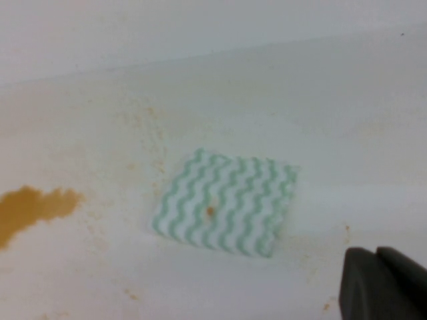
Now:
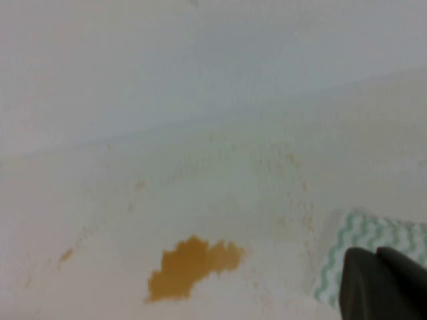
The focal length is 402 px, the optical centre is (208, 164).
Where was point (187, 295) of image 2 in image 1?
[4, 246]
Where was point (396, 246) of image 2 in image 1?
[242, 173]
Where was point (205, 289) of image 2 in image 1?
[28, 238]
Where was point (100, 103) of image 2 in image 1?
out of view
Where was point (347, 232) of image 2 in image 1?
[195, 163]
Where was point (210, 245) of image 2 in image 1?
[43, 194]
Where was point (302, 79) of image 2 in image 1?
[168, 42]
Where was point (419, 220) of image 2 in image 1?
[268, 154]
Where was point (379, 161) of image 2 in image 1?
[235, 110]
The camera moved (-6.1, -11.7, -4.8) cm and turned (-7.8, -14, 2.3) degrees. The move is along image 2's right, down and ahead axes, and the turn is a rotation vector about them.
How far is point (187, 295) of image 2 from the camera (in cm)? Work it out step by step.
Same point in image 1: (4, 246)
Lens distortion: small
Corrected for the turn = (4, 246) rotated by (7.8, 14, -2.3) degrees = (120, 191)
Shift in y = 191 - 295 = -104 px
Pixels from centre = 191 - 164 = 27 px
Depth = (focal length · move down - pixels from centre · move ahead) / shift = (402 · (-11.7) - 27 · (-4.8)) / (-104) = (-4703.4 - (-129.6)) / (-104) = -4573.8 / (-104) = 44.0 cm
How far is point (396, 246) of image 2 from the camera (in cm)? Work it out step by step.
Same point in image 1: (242, 173)
Lens distortion: small
Corrected for the turn = (242, 173) rotated by (7.8, 14, -2.3) degrees = (345, 113)
Shift in y = 113 - 246 = -133 px
Pixels from centre = 113 - 164 = -51 px
Depth = (focal length · move down - pixels from centre · move ahead) / shift = (402 · (-11.7) - (-51) · (-4.8)) / (-133) = (-4703.4 - 244.8) / (-133) = -4948.2 / (-133) = 37.2 cm
